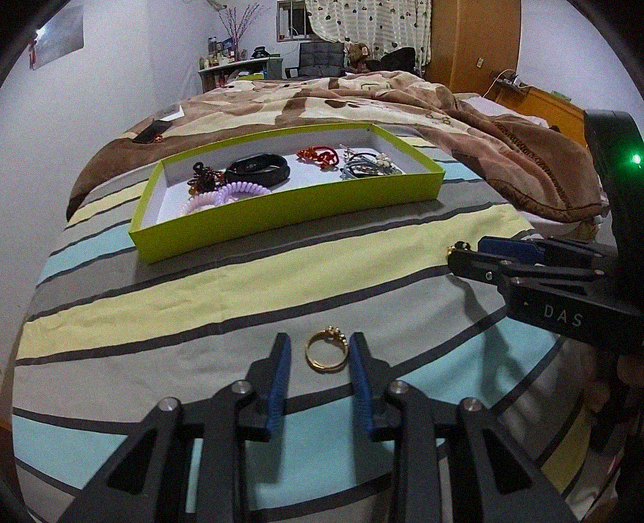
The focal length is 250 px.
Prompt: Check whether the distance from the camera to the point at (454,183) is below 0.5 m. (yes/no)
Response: yes

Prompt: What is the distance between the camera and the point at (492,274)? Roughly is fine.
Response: About 0.12 m from the camera.

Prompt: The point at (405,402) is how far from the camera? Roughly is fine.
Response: Roughly 0.07 m.

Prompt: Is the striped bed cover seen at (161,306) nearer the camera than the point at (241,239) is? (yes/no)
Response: yes

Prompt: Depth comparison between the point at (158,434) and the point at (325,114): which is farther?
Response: The point at (325,114) is farther.

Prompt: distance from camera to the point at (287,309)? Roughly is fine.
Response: Around 0.14 m.

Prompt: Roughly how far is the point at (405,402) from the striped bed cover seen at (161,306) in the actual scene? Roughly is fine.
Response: Just about 0.15 m.

